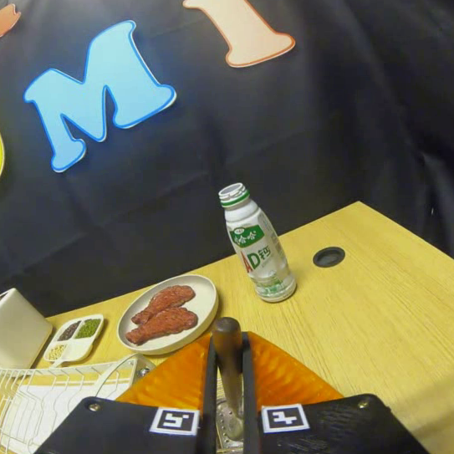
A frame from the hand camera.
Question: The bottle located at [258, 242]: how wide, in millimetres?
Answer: Something like 58 millimetres.

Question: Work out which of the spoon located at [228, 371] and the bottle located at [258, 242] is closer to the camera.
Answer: That would be the spoon.

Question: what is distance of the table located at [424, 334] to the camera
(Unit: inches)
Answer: Estimated at 8.2 inches.

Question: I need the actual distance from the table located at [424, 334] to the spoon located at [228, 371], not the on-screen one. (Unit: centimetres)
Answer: That's roughly 22.4 centimetres.

